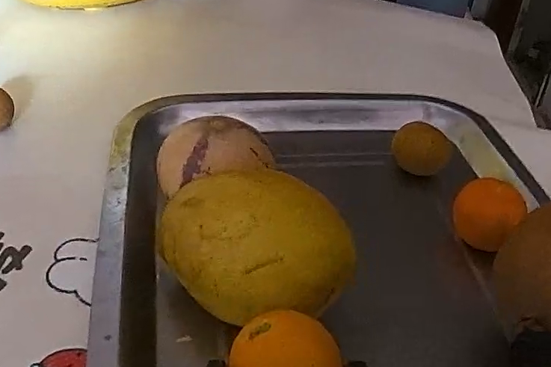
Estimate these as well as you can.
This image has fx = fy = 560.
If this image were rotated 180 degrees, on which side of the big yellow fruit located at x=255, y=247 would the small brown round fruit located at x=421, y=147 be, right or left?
Left.
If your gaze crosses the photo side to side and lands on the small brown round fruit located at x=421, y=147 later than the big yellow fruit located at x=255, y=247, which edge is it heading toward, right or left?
Right.
